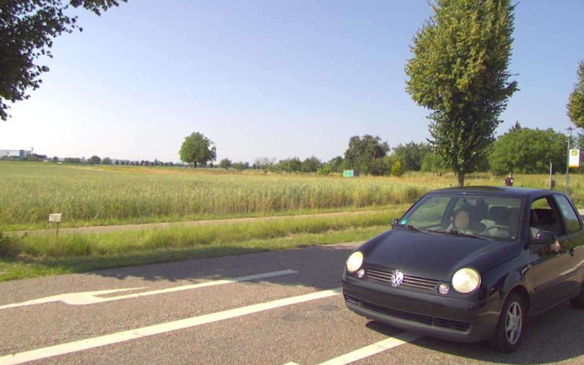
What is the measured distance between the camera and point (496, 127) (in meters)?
20.7

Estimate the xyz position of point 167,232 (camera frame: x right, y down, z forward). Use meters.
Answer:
(-3.00, 1.16, 11.77)

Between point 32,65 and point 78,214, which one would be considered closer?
point 32,65

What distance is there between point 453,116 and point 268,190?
322 inches

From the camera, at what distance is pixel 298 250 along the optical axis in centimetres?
1044

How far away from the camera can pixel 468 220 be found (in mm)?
6126

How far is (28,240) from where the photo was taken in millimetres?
9230

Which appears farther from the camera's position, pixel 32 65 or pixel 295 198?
pixel 295 198

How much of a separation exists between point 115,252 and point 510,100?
17575 mm

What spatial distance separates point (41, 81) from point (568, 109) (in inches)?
1486

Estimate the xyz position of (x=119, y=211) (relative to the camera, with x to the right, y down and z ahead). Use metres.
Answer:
(-5.83, 0.94, 16.37)

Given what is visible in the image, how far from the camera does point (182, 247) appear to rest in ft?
37.1

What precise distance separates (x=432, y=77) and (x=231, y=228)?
501 inches

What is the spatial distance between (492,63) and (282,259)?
14815 mm

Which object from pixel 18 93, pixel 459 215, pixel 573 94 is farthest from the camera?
pixel 573 94

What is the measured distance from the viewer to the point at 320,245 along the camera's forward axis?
11181 millimetres

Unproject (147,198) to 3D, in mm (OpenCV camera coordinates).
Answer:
(-5133, 561, 17270)

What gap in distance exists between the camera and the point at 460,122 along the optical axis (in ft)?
68.3

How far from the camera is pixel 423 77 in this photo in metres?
21.6

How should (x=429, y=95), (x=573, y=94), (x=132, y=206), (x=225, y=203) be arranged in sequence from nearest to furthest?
(x=132, y=206)
(x=225, y=203)
(x=429, y=95)
(x=573, y=94)

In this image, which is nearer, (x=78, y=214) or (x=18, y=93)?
(x=18, y=93)

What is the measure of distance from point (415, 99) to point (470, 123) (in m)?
2.61

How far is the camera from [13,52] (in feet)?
27.1
